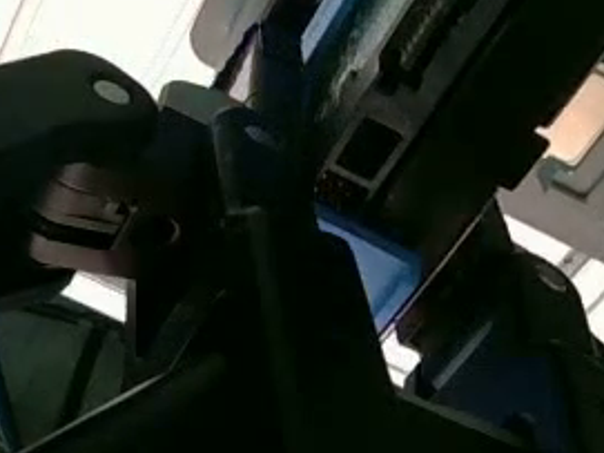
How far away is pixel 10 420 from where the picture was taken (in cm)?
121.7

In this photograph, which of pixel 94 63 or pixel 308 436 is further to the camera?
pixel 94 63

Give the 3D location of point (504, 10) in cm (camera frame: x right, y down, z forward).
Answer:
(2.3, -2.5, 10.1)

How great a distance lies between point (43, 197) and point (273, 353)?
40mm

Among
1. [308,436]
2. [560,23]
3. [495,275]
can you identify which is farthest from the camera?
[495,275]

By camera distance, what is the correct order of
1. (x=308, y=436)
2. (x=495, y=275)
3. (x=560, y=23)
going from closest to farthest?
1. (x=308, y=436)
2. (x=560, y=23)
3. (x=495, y=275)

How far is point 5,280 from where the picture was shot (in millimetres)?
104

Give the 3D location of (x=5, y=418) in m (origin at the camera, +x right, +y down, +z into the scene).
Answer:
(-0.403, 0.259, 1.211)

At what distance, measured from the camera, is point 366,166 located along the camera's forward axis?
0.11 m

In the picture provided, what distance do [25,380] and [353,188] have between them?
57.81 inches

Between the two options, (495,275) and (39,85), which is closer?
(39,85)

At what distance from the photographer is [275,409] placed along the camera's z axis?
0.08 meters

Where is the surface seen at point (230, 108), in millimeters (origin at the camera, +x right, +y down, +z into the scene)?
(-10, -17, 123)

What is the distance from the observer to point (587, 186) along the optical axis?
275mm

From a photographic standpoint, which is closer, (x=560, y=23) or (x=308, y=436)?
(x=308, y=436)

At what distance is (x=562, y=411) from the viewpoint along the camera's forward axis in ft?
0.32

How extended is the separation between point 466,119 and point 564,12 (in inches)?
0.68

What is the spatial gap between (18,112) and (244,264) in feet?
0.10

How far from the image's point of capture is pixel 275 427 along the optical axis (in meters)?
0.08

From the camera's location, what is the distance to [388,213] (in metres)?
0.12

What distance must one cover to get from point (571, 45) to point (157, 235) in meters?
0.06

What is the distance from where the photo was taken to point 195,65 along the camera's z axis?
0.904 ft
